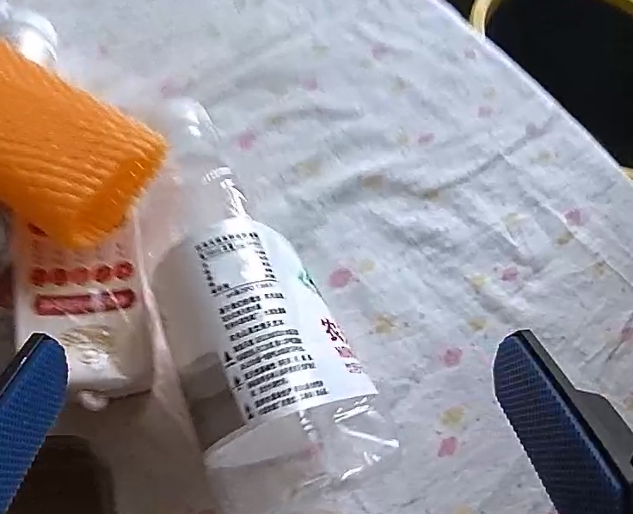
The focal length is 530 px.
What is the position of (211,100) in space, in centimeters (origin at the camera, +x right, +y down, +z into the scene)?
(-5.6, -8.3, 27.0)

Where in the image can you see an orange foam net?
[20, 137]

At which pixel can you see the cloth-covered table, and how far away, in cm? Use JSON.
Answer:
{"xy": [365, 110], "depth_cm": 26.8}

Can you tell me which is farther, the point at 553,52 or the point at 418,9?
the point at 553,52

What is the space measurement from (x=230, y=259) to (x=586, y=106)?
467mm

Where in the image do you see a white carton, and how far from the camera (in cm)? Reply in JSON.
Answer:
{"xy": [89, 317], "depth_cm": 18.2}

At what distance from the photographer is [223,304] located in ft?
0.507

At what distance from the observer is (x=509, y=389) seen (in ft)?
0.361

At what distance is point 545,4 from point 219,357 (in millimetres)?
430

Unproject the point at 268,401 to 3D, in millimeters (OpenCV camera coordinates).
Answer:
(-12, 40, 140)

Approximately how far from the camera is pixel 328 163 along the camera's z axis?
254 millimetres

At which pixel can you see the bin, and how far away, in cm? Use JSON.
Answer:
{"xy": [593, 77], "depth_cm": 45.5}

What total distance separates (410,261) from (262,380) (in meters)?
0.112

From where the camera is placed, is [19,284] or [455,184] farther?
[455,184]

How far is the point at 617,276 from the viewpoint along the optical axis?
0.231 meters

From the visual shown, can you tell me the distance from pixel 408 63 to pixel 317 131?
7.2 cm

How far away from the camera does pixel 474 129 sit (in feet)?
0.867

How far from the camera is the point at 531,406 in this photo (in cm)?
9.9

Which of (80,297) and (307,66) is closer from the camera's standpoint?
(80,297)

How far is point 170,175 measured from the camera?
0.196 m

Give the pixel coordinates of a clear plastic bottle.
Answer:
(269,327)

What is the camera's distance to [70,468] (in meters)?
0.188
